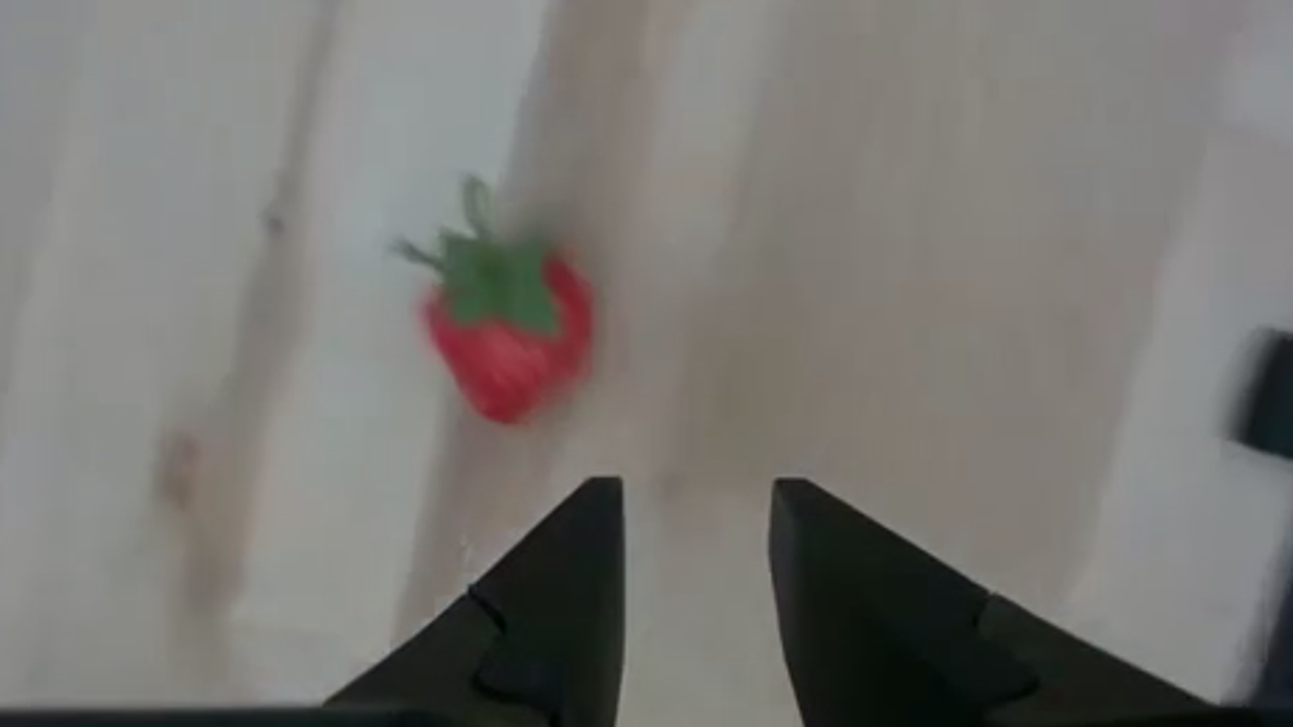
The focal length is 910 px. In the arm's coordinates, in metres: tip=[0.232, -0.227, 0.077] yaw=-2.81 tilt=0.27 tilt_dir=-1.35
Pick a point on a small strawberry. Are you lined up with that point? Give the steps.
Small strawberry: at (506, 332)
Where the gripper would land: (657, 425)
Error right in the picture ~ -0.030 m
Error up in the picture ~ 0.021 m
Picture right, in the arm's axes = (cos(yaw), sin(yaw)) = (cos(-2.81), sin(-2.81)) = (-0.946, -0.326)
Picture up, in the arm's axes = (-sin(yaw), cos(yaw)) = (0.326, -0.946)
Move = error right * picture right + error up * picture up = -0.030 * (-0.946, -0.326) + 0.021 * (0.326, -0.946) = (0.035, -0.010) m
New position = tip + move = (0.232, -0.227) + (0.035, -0.010) = (0.267, -0.237) m
Distance to move = sqrt(0.035**2 + (-0.010)**2) = 0.036 m
Lined up (within 0.02 m)? 0.036 >= 0.02, so no
